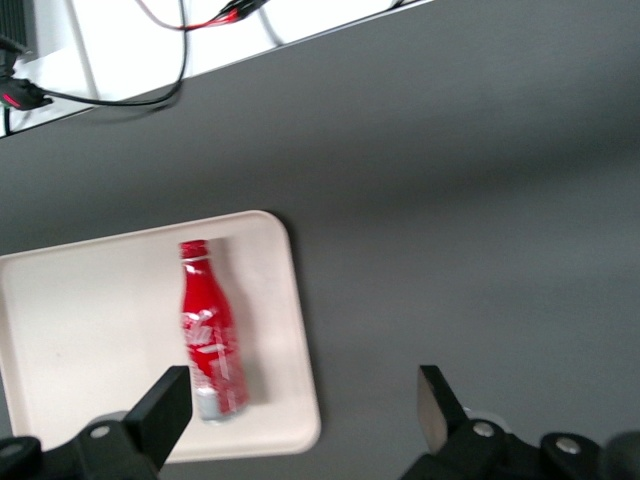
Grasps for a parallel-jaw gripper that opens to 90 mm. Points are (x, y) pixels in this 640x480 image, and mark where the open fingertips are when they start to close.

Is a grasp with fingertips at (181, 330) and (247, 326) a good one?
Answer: Yes

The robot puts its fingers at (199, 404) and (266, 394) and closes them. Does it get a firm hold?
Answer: No

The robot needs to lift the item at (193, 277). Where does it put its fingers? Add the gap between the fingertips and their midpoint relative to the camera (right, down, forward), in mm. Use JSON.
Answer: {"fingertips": [[182, 341], [248, 315]], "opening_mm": 83, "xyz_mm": [-119, 96, 418]}

